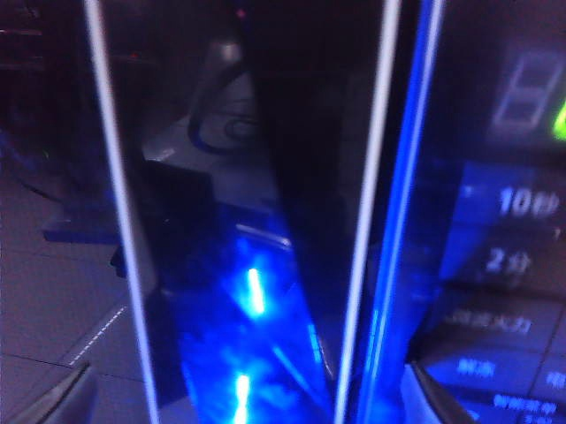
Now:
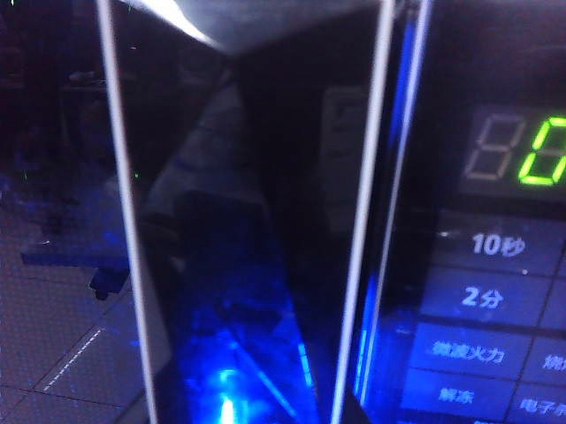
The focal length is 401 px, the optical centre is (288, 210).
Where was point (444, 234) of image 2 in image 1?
[468, 189]
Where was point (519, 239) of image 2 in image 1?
[553, 195]
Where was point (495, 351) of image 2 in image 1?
[521, 320]
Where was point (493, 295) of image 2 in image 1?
[520, 258]
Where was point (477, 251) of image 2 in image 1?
[504, 208]
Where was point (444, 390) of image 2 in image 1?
[463, 362]
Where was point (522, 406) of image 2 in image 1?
[548, 380]
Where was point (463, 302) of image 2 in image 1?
[488, 265]
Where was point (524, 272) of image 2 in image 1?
[557, 232]
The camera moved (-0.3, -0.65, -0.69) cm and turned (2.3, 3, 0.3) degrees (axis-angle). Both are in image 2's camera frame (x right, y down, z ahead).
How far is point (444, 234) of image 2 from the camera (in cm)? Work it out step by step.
In image 1: (468, 189)
Lens distortion: small
Corrected for the turn = (468, 189) rotated by (-2.3, -3, -0.3) degrees = (443, 205)
Disparity in y = 205 - 234 = -29 px
Pixels from centre = 205 - 210 = -5 px
Depth = (focal length * move down - pixels from centre * move ahead) / disparity = (401 * (-0.65) - (-5) * (-0.69)) / (-29) = (-260.65 - 3.45) / (-29) = -264.1 / (-29) = 9.1 cm
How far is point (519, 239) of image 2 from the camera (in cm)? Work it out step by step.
In image 1: (553, 195)
Lens distortion: small
Corrected for the turn = (553, 195) rotated by (-2.3, -3, -0.3) degrees = (524, 210)
Disparity in y = 210 - 239 = -29 px
Pixels from centre = 210 - 210 = 0 px
Depth = (focal length * move down - pixels from centre * move ahead) / disparity = (401 * (-0.65) - 0 * (-0.69)) / (-29) = (-260.65 - 0) / (-29) = -260.65 / (-29) = 9.0 cm
